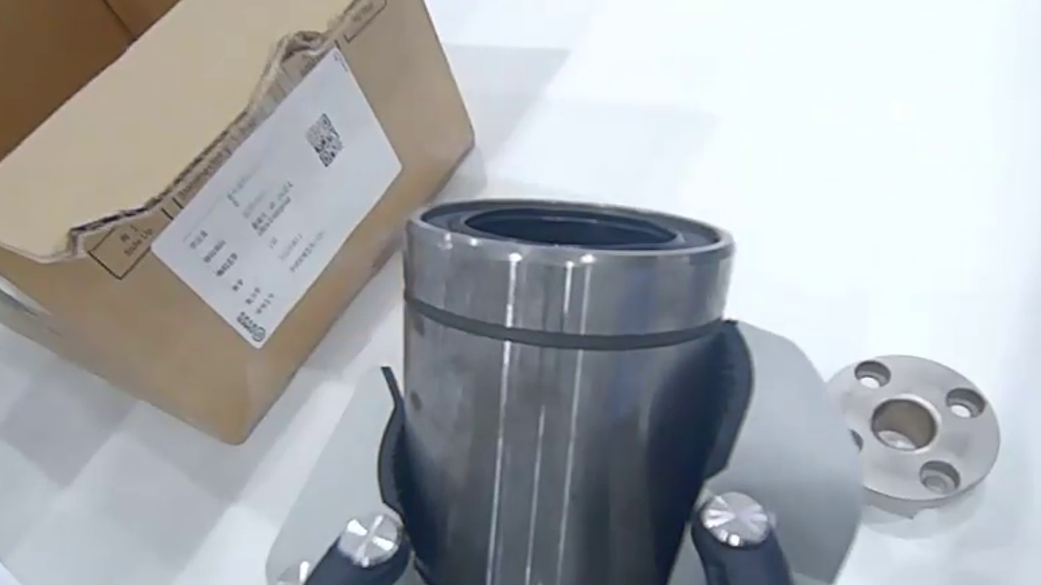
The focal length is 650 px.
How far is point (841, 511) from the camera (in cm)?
8.5
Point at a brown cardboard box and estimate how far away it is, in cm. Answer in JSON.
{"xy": [12, 97], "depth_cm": 43.5}
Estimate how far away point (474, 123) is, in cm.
41.7
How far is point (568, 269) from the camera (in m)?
0.078
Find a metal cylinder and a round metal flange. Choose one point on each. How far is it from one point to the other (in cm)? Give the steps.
Metal cylinder: pixel (562, 334), depth ≈ 8.1 cm
Round metal flange: pixel (927, 432), depth ≈ 21.3 cm
Offset across the image ≈ 13.7 cm
Depth offset = 21.3 − 8.1 = 13.2 cm
Total distance = √(offset across the image² + depth offset²) = √(13.7² + 13.2²) = 19.0 cm
